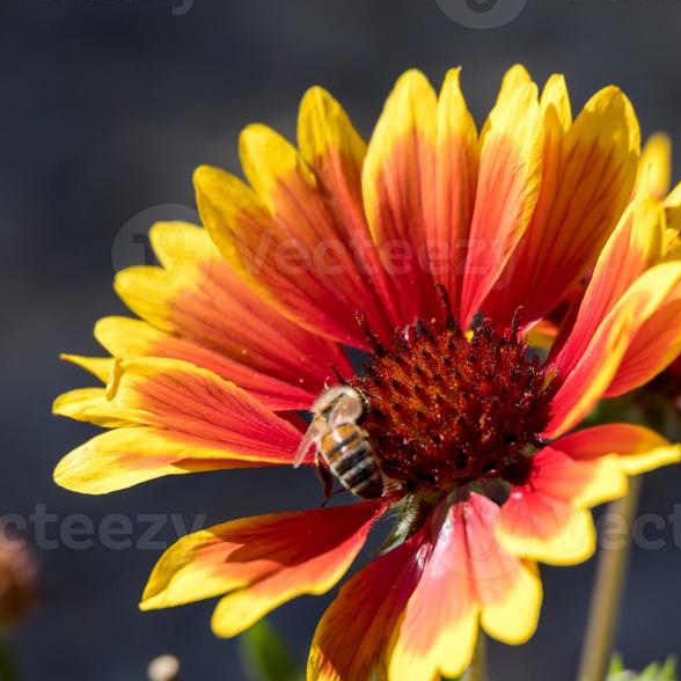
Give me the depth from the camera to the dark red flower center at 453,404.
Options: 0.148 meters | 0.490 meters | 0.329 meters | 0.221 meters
0.221 meters
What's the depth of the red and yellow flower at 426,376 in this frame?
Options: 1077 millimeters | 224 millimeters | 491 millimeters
224 millimeters
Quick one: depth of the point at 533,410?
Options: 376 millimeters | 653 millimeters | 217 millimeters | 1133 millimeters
217 millimeters
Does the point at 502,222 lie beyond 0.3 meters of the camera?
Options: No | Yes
No
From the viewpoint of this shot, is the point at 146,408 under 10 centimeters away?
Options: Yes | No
No
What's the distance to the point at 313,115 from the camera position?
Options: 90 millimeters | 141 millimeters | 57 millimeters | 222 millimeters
222 millimeters
